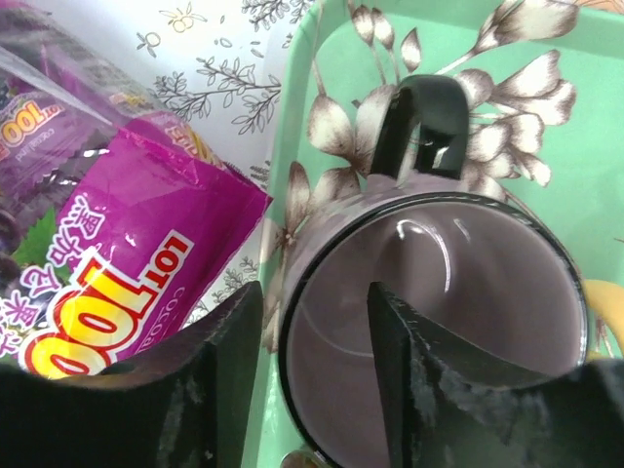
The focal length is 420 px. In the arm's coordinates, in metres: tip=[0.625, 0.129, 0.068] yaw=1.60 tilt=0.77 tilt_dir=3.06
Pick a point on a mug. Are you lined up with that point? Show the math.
Mug: at (420, 236)
Going straight down, the gripper lands at: (304, 266)
Error right in the picture ≈ 0.044 m
Error up in the picture ≈ 0.017 m
Picture right, in the arm's axes = (cos(yaw), sin(yaw)) = (cos(1.60), sin(1.60)) = (-0.029, 1.000)
Picture up, in the arm's axes = (-sin(yaw), cos(yaw)) = (-1.000, -0.029)
Move = error right × picture right + error up × picture up = 0.044 × (-0.029, 1.000) + 0.017 × (-1.000, -0.029) = (-0.018, 0.044) m
Goal = tip + move = (0.625, 0.129) + (-0.018, 0.044) = (0.607, 0.173) m
Distance to move = √((-0.018)² + 0.044²) = 0.048 m
Lined up (within 0.02 m)? 0.048 ≥ 0.02, so no
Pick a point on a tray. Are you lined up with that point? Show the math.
Tray: at (612, 141)
Going straight down, the gripper lands at: (304, 266)
Error right in the picture ≈ 0.150 m
Error up in the picture ≈ 0.059 m
Picture right, in the arm's axes = (cos(yaw), sin(yaw)) = (cos(1.60), sin(1.60)) = (-0.029, 1.000)
Picture up, in the arm's axes = (-sin(yaw), cos(yaw)) = (-1.000, -0.029)
Move = error right × picture right + error up × picture up = 0.150 × (-0.029, 1.000) + 0.059 × (-1.000, -0.029) = (-0.063, 0.148) m
Goal = tip + move = (0.625, 0.129) + (-0.063, 0.148) = (0.562, 0.277) m
Distance to move = √((-0.063)² + 0.148²) = 0.161 m
Lined up (within 0.02 m)? 0.161 ≥ 0.02, so no
